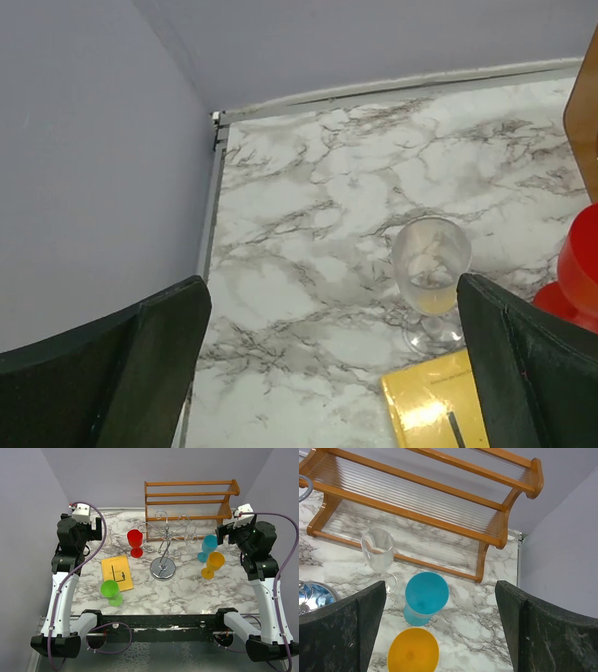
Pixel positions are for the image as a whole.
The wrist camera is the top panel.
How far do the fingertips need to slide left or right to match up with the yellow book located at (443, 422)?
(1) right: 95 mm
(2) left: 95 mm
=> 1
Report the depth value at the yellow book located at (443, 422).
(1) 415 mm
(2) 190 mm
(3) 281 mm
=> 1
